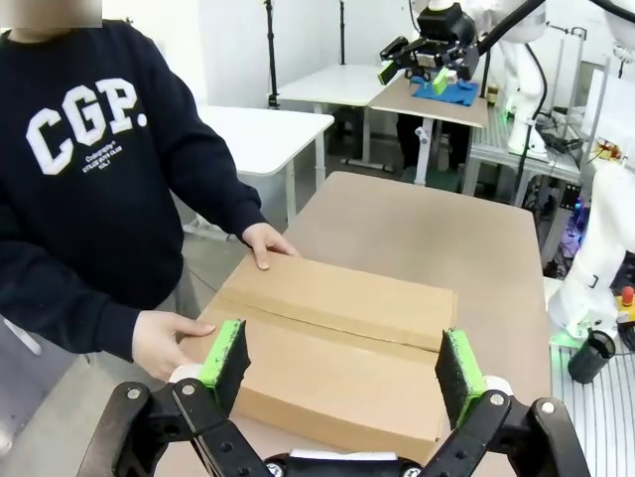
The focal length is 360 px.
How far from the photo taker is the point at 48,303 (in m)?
0.387

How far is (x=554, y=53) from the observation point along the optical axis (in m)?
2.040

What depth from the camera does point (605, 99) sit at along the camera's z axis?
4.019 feet

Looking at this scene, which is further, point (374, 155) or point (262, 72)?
point (374, 155)

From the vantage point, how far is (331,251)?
771 mm

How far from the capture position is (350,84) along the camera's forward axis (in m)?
2.034

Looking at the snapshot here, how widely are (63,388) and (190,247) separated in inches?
46.73

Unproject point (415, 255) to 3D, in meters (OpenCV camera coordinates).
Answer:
(0.209, 0.026, 0.753)

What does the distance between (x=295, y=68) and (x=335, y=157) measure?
2.678ft

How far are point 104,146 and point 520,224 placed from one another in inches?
36.51

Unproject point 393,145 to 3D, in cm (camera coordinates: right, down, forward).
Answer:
(68.5, -89.0, 313.7)

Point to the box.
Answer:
(337, 329)

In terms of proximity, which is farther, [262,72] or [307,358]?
[262,72]

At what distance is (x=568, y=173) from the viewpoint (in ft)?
4.646

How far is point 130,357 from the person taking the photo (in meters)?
0.430

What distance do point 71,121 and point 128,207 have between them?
177 mm

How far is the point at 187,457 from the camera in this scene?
16.67 inches

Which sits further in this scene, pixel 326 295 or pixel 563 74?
pixel 563 74
